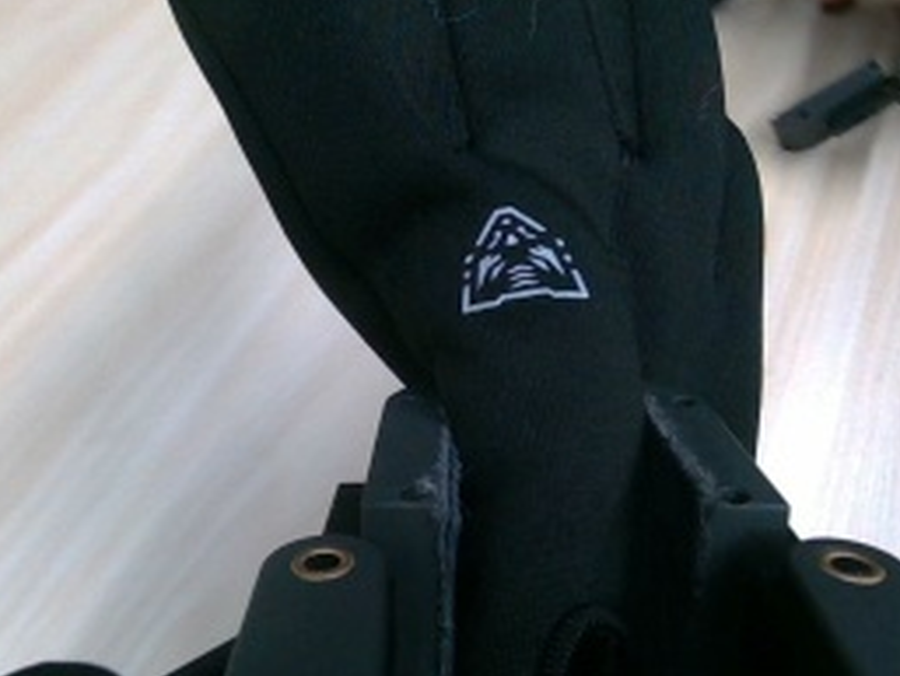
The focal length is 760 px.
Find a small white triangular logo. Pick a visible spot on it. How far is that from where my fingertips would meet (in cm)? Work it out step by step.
Where the fingertips would meet: at (537, 446), depth ≈ 11.4 cm
Small white triangular logo: at (527, 264), depth ≈ 9.7 cm
Forward = object depth − fingertip depth = 9.7 − 11.4 = -1.7 cm
Right of the fingertips ≈ -0.3 cm
Down from the fingertips ≈ -2.4 cm
Straight-line distance = √(forward² + right² + down²) = √((-1.7)² + (-0.3)² + (-2.4)²) = 3.0 cm
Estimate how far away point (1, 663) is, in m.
0.199
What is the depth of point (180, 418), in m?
0.231
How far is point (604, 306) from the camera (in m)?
0.097
